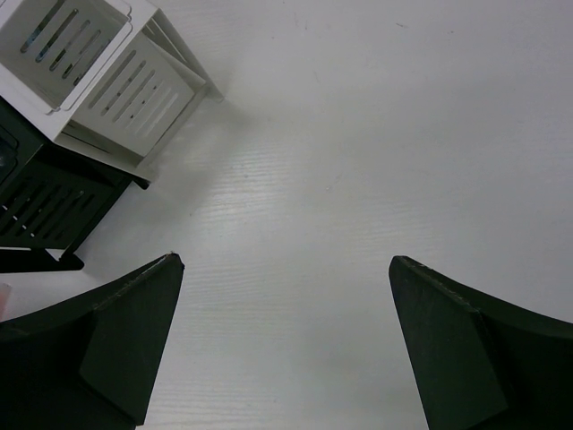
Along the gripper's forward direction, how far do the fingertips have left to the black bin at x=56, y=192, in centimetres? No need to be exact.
10 centimetres in the pointing direction.
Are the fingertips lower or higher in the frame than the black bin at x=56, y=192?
In the frame, the fingertips appear lower than the black bin at x=56, y=192.
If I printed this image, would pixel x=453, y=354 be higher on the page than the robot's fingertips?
No.
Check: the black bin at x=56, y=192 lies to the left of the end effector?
yes
